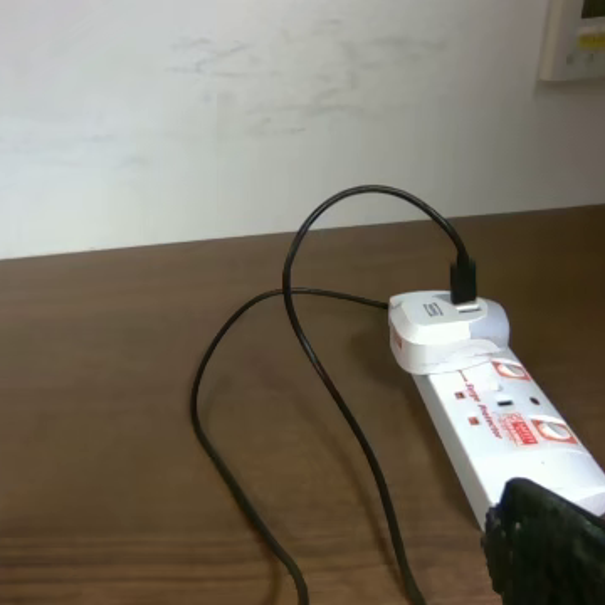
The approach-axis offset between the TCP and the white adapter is 164 millimeters.
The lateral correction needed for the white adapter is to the right.
